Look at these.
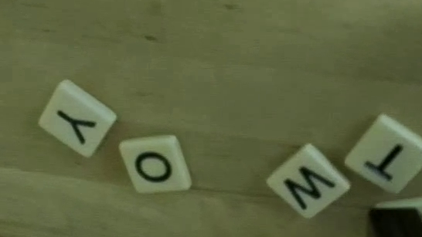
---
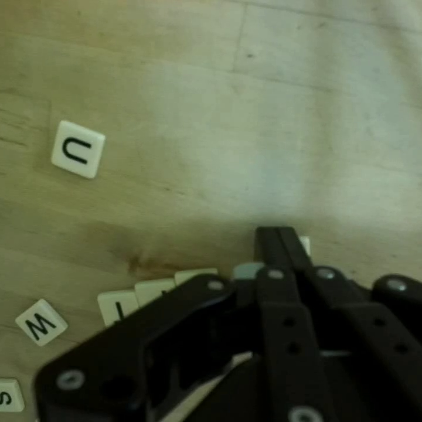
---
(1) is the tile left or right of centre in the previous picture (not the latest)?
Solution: right
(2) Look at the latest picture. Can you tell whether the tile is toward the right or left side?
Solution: left
